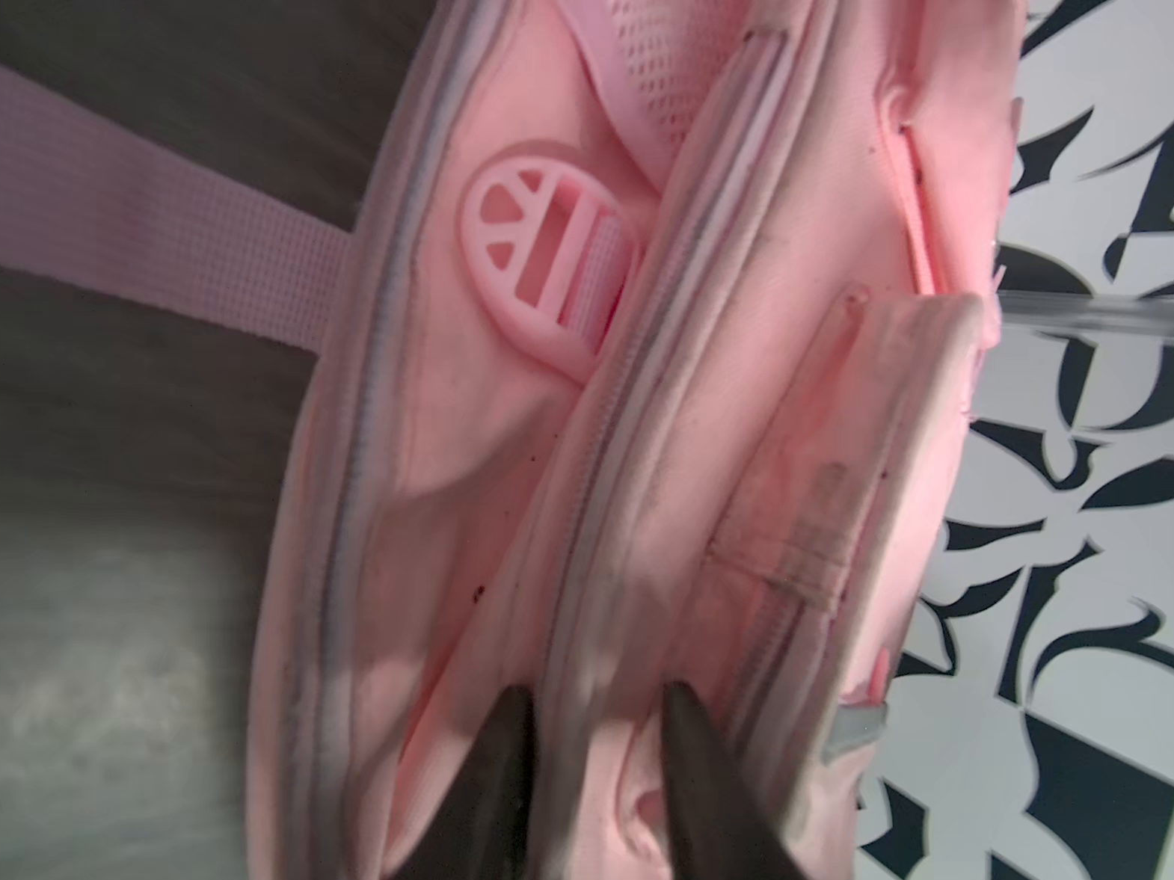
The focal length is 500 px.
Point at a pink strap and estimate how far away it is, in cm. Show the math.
Position in the image: (90, 195)
Endpoints: (38, 275), (112, 124)
Apparent size = sqrt((112 - 38)^2 + (275 - 124)^2) = 168 px
Actual size ≈ 2.6 cm
Depth = focal length * actual size / apparent size = 500 * 2.6 / 168 = 7.7 cm
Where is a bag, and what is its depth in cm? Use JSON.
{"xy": [712, 389], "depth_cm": 9.1}
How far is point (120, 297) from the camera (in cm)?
8.9
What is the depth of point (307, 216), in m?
0.11
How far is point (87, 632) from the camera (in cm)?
9.6
